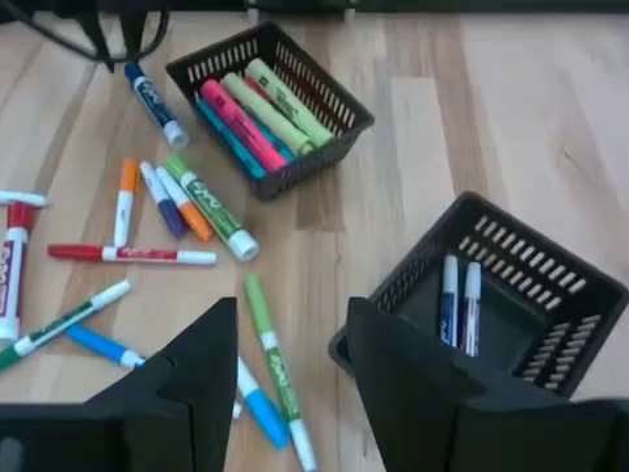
Query: With a barrier placed midway between the blue marker seen at <143, 87> and the green marker seen at <4, 359>, which side of it in the image, left or right, would the arm reach to grab the green marker seen at <4, 359>?
Result: left
Query: Suppose the green marker seen at <4, 359> was accidentally set down in the blue marker seen at <143, 87>'s spot. To return it, should it go right or left in this view?
Result: left
